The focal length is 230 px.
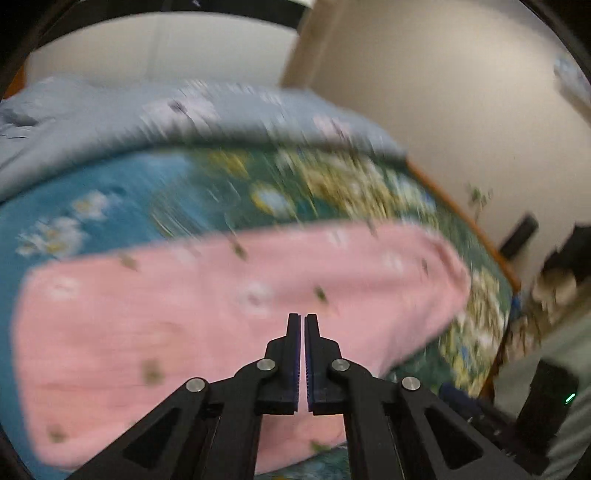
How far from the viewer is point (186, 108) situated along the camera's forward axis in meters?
0.401

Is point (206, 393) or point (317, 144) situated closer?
point (206, 393)

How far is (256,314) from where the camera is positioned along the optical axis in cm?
21.3

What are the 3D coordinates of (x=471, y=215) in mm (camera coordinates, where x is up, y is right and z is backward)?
(374, 1415, -1444)

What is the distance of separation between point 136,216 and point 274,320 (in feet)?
0.851

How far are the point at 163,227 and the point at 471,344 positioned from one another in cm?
53.8

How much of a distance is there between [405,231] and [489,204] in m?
1.647

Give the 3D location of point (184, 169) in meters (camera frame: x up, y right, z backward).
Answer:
(0.175, -0.221, -0.372)

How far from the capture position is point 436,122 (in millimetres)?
1449

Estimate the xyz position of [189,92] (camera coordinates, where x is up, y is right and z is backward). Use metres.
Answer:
(0.599, -0.388, -0.570)

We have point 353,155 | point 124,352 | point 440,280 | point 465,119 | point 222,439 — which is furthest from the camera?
point 465,119

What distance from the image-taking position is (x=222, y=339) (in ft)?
0.609

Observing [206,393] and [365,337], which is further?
[365,337]

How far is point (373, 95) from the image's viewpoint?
6.111ft

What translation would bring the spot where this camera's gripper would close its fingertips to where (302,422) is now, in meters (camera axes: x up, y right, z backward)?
(-0.092, 0.003, -0.015)

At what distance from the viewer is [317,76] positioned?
2391 millimetres

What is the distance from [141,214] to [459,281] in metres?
0.549

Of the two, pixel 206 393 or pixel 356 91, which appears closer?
pixel 206 393

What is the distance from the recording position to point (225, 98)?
52.6 cm

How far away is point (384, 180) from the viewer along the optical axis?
0.612 meters

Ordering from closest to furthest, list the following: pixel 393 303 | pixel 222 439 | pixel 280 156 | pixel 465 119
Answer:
1. pixel 222 439
2. pixel 393 303
3. pixel 280 156
4. pixel 465 119

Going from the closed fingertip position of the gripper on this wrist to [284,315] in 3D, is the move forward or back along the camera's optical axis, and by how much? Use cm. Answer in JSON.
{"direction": "forward", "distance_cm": 9.2}

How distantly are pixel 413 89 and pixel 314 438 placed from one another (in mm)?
2461

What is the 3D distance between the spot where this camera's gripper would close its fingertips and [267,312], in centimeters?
9.4

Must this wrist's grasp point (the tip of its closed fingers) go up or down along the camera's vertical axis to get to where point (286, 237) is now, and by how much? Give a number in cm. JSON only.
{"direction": "up", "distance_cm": 6.3}

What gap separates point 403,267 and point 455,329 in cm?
15.6

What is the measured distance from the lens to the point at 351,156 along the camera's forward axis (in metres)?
0.645
